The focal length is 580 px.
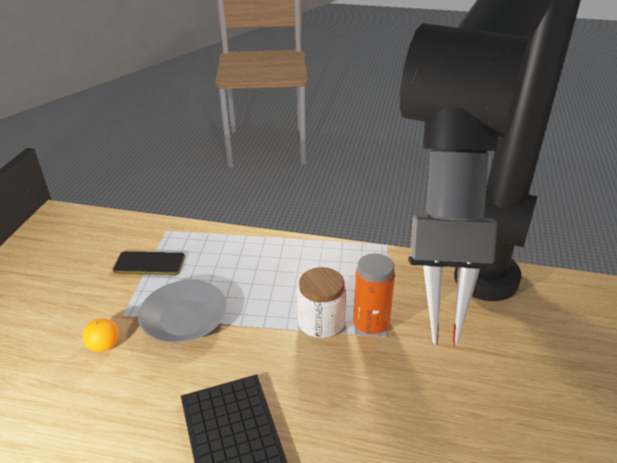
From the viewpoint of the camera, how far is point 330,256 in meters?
1.24

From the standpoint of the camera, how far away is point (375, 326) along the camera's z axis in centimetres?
104.4

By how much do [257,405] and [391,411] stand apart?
0.710 ft

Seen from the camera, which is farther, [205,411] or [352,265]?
[352,265]

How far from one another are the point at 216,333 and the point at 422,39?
69.3 cm

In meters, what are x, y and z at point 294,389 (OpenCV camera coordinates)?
(-0.024, 0.266, 0.969)

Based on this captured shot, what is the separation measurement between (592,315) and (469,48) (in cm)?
75.2

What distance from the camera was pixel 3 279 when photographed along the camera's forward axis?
3.923 feet

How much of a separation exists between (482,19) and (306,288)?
1.829ft

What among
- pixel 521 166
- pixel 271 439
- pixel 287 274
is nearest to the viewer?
pixel 271 439

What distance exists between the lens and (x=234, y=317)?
1.10 metres

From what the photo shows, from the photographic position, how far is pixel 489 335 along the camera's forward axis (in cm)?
105.9

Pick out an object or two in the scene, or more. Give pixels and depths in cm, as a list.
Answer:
- jar (321,302): 100.2 cm
- phone (149,263): 121.7 cm
- plate (182,310): 111.1 cm

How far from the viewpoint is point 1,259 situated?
4.091 ft

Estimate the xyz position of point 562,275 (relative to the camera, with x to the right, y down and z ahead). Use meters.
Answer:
(0.523, 0.090, 1.187)

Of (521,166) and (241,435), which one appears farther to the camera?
(521,166)

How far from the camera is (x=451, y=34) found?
0.56m

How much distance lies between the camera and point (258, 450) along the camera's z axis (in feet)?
2.84
